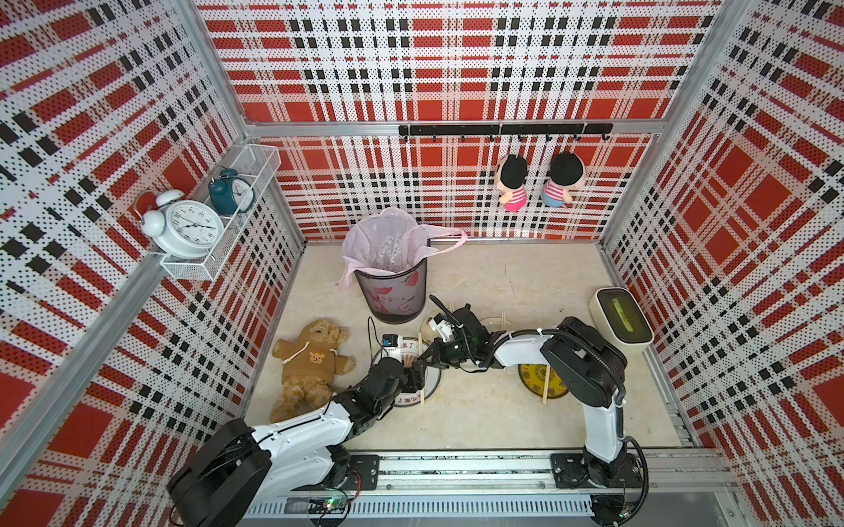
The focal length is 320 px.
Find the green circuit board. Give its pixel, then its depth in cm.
(336, 504), 70.3 cm
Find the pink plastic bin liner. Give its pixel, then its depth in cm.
(387, 242), 98.2 cm
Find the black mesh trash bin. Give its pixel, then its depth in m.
(399, 297), 0.893 m
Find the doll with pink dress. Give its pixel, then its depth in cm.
(511, 189), 98.8 cm
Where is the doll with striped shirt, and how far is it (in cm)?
(555, 193), 100.6 cm
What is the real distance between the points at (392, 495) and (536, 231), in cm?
98.5
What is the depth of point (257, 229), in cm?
100.3
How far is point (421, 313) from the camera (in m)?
1.036
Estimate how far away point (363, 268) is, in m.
0.808
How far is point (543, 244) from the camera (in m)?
1.259
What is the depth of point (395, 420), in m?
0.838
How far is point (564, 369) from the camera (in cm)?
51.4
